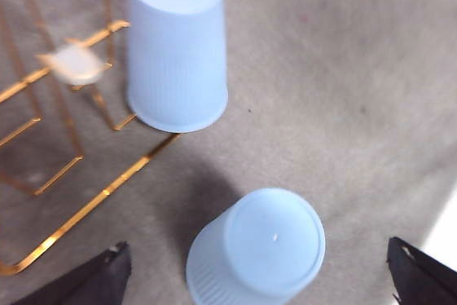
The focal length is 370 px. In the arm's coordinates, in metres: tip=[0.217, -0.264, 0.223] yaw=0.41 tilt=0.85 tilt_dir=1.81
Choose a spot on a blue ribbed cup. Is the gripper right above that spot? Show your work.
Blue ribbed cup: at (177, 59)
Where the gripper would land: (233, 289)
Error right in the picture: about -0.042 m
Error up in the picture: about 0.141 m
Picture right, in the arm's axes = (cos(yaw), sin(yaw)) = (cos(0.41), sin(0.41)) = (0.917, 0.399)
Picture up, in the arm's axes = (-sin(yaw), cos(yaw)) = (-0.399, 0.917)
Move = error right * picture right + error up * picture up = -0.042 * (0.917, 0.399) + 0.141 * (-0.399, 0.917) = (-0.095, 0.113) m
New position = tip + move = (0.217, -0.264) + (-0.095, 0.113) = (0.122, -0.151) m
Distance to move = sqrt((-0.095)^2 + 0.113^2) = 0.148 m
Lined up (within 0.02 m)? 0.148 >= 0.02, so no
